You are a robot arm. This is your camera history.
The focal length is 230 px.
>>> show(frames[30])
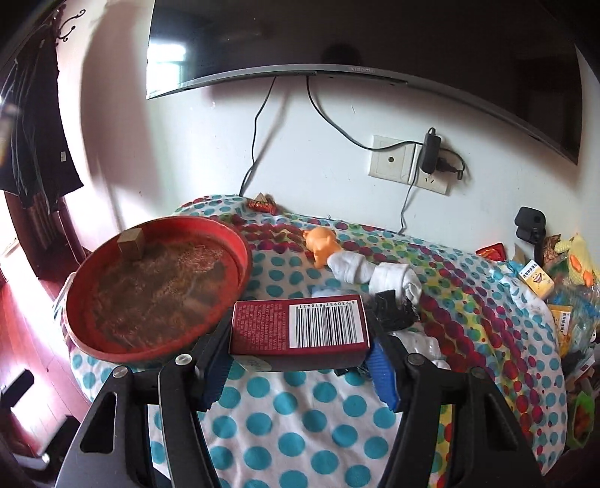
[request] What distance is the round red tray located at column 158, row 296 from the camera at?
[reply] Close to 11.7in.
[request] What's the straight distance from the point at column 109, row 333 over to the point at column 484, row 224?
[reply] Straight line: 29.0in.
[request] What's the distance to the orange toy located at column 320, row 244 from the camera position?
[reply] It's roughly 14.3in from the lens.
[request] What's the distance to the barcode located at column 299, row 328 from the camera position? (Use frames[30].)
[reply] About 3.8in from the camera.
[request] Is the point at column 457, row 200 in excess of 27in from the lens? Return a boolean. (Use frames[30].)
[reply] false
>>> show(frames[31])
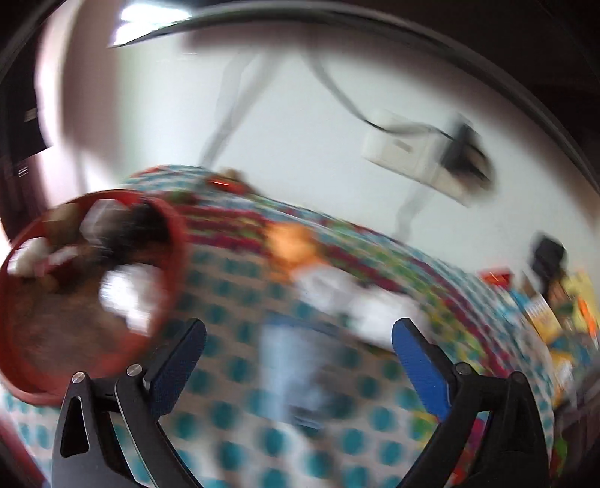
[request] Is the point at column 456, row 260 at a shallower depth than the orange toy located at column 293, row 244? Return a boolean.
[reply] false
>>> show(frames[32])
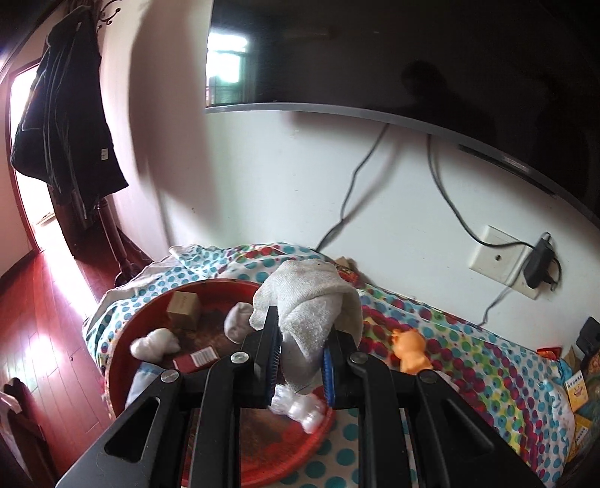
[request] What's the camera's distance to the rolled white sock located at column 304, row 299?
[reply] About 4.4in.
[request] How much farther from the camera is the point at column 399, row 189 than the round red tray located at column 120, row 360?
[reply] 4.1in more distance.
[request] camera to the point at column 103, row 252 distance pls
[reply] Maybe 54.8in.
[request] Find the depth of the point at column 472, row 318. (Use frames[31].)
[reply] Approximately 10.9in.
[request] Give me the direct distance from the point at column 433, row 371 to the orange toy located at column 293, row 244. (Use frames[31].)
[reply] About 8.2in.
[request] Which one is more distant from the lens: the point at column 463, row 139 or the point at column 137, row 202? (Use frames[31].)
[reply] The point at column 137, row 202, it's more distant.
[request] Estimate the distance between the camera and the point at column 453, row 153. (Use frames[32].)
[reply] I'd estimate 10.5in.
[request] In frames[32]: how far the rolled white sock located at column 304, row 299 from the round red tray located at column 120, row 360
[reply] That's roughly 13.0in.
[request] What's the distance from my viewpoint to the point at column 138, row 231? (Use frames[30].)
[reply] The point at column 138, row 231 sits about 14.4in away.
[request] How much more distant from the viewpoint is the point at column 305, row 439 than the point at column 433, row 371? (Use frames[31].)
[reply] About 2.9in.
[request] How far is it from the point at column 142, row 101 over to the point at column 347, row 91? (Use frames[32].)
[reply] I'd say 34.0in.
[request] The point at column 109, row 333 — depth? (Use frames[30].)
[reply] I'd say 8.9in.
